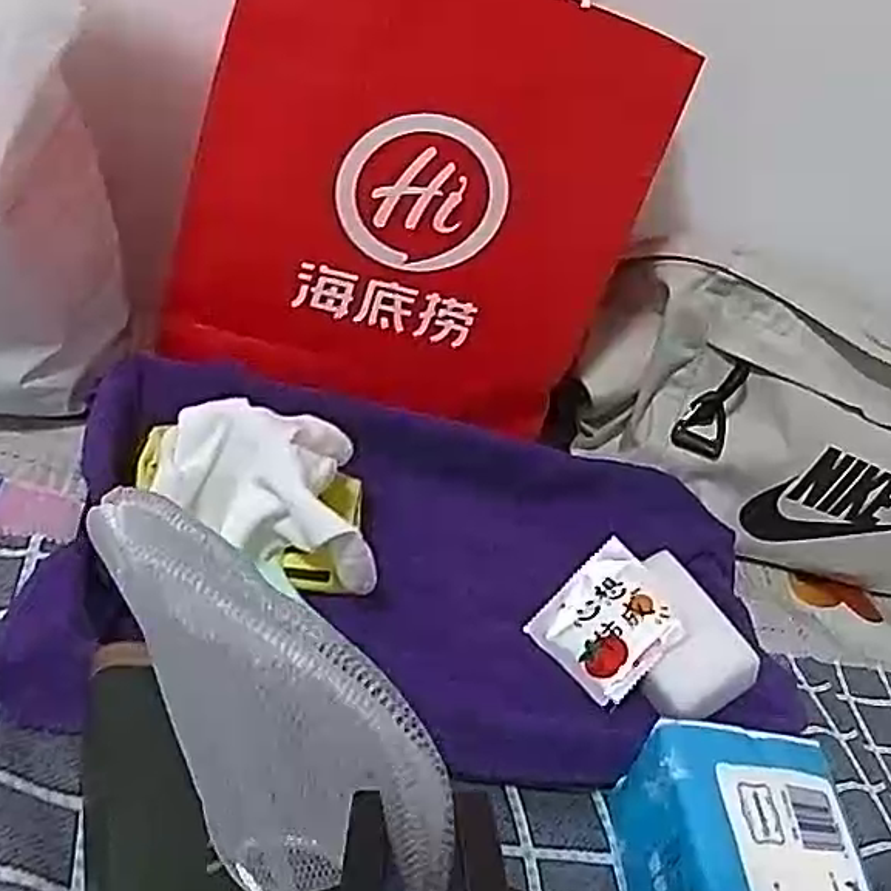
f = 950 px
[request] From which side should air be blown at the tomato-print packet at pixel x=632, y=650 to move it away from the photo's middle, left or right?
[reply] left
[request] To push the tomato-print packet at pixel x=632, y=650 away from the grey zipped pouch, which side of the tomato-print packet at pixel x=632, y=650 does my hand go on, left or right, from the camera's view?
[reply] right
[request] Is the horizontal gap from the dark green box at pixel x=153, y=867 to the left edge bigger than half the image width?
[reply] no
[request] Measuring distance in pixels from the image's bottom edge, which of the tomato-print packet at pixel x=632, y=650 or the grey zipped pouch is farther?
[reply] the grey zipped pouch
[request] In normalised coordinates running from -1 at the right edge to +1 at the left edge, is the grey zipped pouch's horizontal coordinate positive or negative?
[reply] negative
